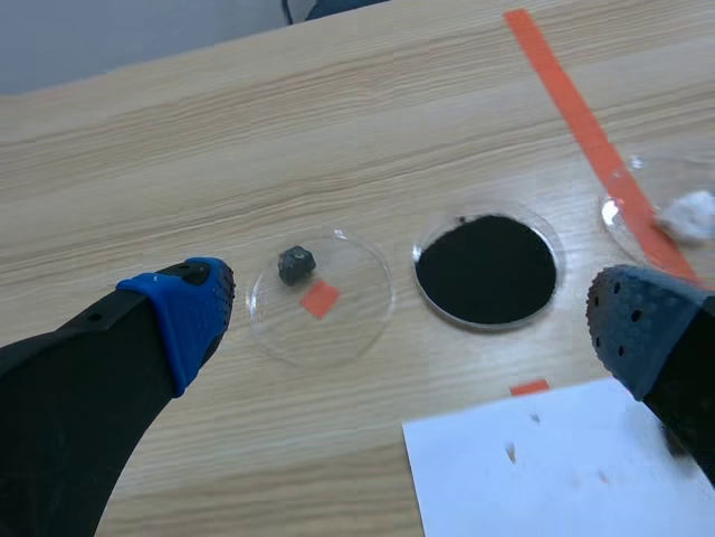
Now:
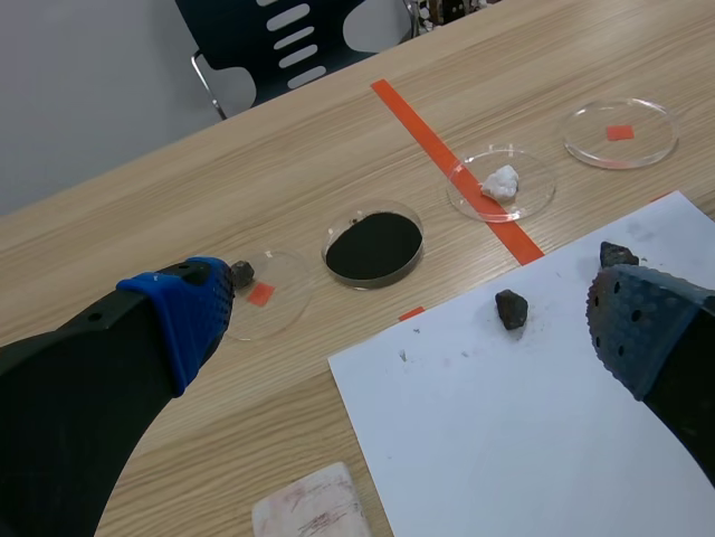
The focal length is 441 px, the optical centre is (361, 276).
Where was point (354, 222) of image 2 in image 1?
[462, 221]
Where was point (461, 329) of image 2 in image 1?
[602, 434]
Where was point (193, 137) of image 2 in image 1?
[254, 39]
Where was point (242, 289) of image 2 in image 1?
[295, 284]
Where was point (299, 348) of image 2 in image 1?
[365, 397]
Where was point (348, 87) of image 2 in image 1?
[471, 12]
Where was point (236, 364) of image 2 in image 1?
[275, 395]
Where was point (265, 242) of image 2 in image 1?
[336, 218]
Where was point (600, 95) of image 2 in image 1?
out of view
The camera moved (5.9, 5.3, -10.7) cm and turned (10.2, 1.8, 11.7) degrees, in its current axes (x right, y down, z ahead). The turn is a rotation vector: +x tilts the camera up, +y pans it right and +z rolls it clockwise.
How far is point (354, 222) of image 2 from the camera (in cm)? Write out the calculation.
Same point in image 1: (462, 221)
Lens distortion: small
Without the rotation = (462, 221) rotated by (-10.2, -1.8, -11.7) degrees = (442, 282)
Disparity in x = 442 - 354 = 88 px
Pixels from centre = 442 - 361 = 81 px
Depth = (focal length · move right - pixels from centre · move ahead) / disparity = (441 · 5.9 - 81 · (-10.7)) / 88 = (2601.9 - (-866.7)) / 88 = 3468.6 / 88 = 39.4 cm
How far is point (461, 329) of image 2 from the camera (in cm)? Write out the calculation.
Same point in image 1: (602, 434)
Lens distortion: small
Without the rotation = (602, 434) rotated by (-10.2, -1.8, -11.7) degrees = (638, 469)
Disparity in x = 638 - 461 = 177 px
Pixels from centre = 638 - 361 = 277 px
Depth = (focal length · move right - pixels from centre · move ahead) / disparity = (441 · 5.9 - 277 · (-10.7)) / 177 = (2601.9 - (-2963.9)) / 177 = 5565.8 / 177 = 31.4 cm
